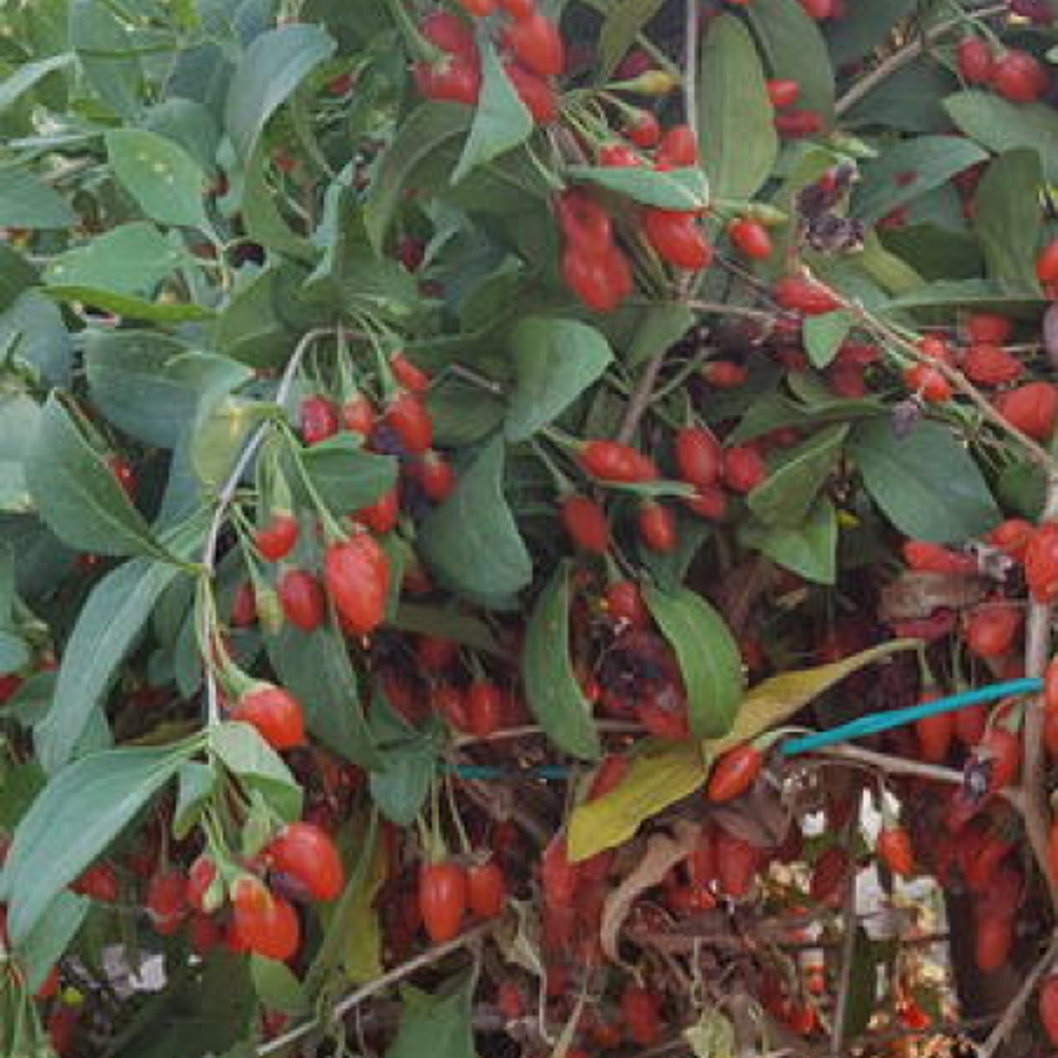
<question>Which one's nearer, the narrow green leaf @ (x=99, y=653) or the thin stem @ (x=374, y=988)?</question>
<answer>the narrow green leaf</answer>
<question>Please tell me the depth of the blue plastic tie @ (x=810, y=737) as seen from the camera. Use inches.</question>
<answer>approximately 22.6 in</answer>
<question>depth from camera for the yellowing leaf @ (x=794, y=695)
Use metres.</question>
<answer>approximately 0.571 m</answer>
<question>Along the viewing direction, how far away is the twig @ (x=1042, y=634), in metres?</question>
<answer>approximately 0.552 m</answer>
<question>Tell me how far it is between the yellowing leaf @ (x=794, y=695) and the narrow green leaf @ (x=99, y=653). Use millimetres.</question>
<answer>approximately 141 mm</answer>
